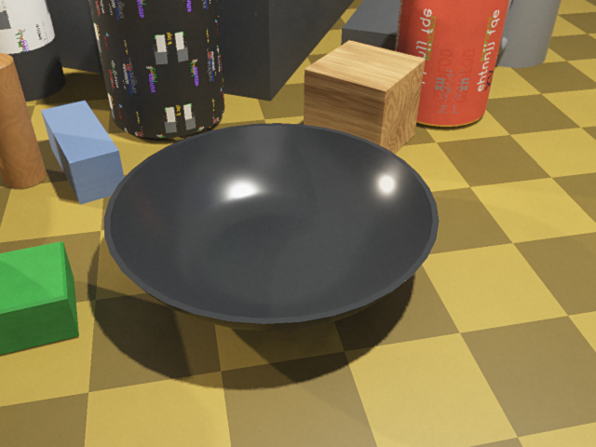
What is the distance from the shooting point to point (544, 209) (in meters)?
0.373

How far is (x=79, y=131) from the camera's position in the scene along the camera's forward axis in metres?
0.385

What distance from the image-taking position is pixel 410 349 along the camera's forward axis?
28.5cm

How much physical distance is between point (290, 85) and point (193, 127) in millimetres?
115

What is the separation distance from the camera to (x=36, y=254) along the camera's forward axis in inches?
11.62

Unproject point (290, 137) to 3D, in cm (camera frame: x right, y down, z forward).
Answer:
(-0.5, -5.3, 37.4)

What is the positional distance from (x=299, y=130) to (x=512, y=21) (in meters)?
0.260

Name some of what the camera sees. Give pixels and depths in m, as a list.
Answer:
- bowl (271, 225): 0.352 m

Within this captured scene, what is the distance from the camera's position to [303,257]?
330mm

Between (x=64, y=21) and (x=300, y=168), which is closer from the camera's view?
(x=300, y=168)

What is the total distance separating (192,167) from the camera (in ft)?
1.179

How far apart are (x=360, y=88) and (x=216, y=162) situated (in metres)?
0.101

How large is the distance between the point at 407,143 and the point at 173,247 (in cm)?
19.4

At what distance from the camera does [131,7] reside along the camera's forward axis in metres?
0.372

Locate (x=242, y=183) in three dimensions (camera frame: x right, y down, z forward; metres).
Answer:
(-0.034, -0.024, 0.370)

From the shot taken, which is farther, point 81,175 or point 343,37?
point 343,37

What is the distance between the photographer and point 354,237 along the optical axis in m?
0.342

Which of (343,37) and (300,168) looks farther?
(343,37)
